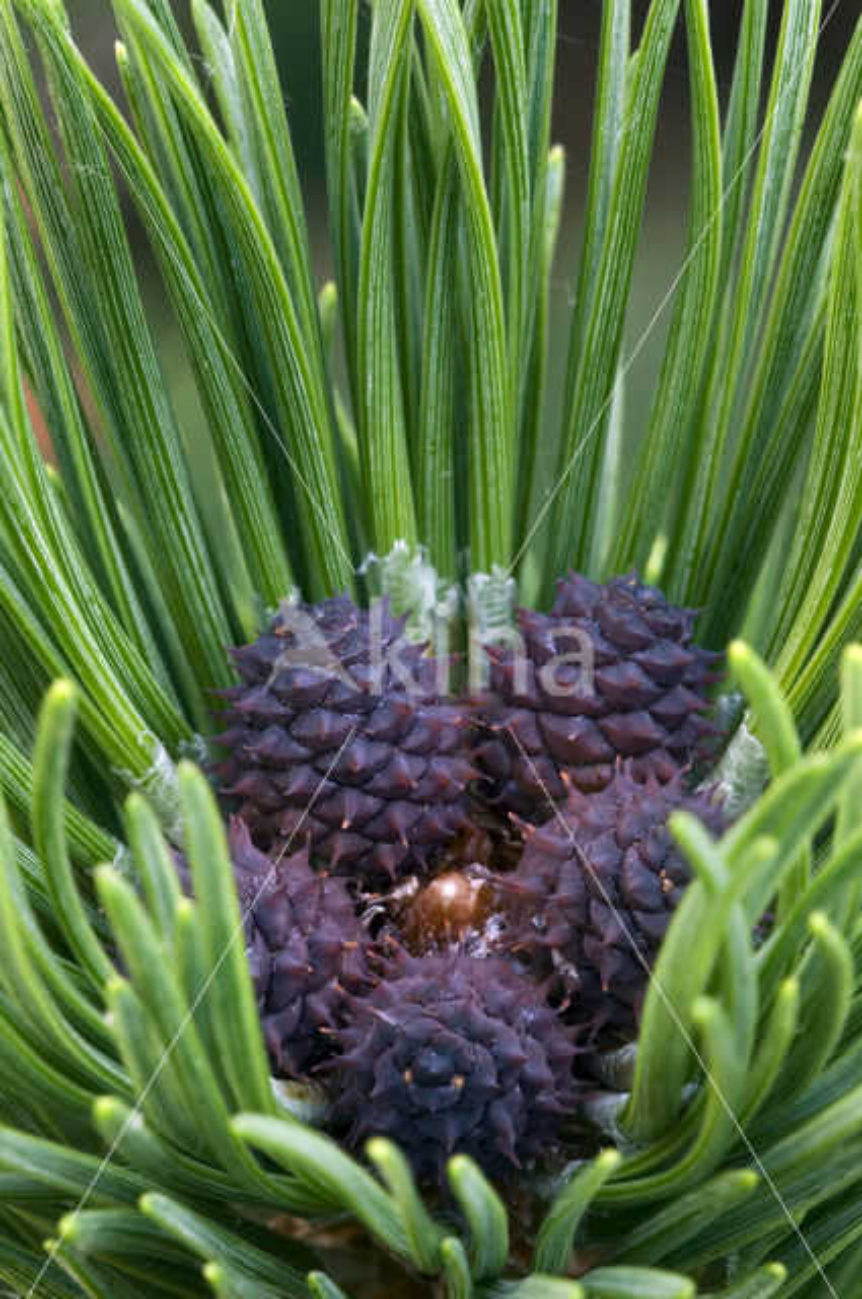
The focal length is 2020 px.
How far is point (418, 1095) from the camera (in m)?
0.123
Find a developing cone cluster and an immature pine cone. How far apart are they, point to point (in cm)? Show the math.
Developing cone cluster: pixel (463, 855), depth ~ 15.0 cm
Immature pine cone: pixel (345, 741), depth ~ 14.0 cm
Gap in the image plane ~ 1.2 cm
Depth gap = 15.0 - 14.0 = 1.0 cm
Total distance = sqrt(gap in the image plane**2 + depth gap**2) = sqrt(1.2**2 + 1.0**2) = 1.6 cm
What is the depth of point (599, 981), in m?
0.133
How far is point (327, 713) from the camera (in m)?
0.140
